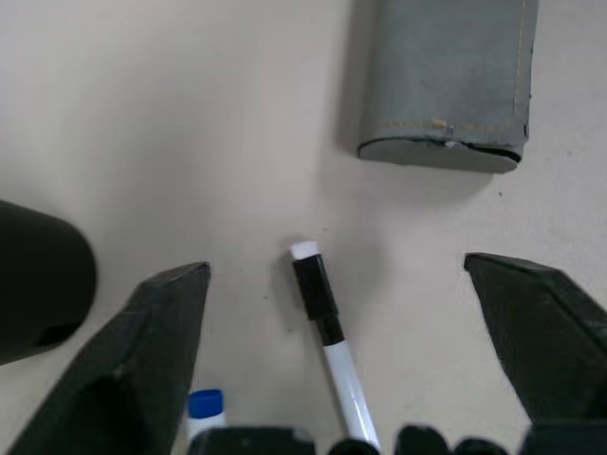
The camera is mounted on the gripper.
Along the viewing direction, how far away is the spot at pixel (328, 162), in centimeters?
It's roughly 15.6 centimeters from the lens.
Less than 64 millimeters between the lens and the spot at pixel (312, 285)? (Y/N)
N
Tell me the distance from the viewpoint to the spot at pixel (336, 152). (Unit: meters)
About 0.157 meters from the camera.
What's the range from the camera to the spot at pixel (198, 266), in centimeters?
9.9 centimeters.
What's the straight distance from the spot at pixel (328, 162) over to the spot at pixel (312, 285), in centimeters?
It comes to 5.2 centimeters.
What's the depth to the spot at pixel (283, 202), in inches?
6.1 inches.
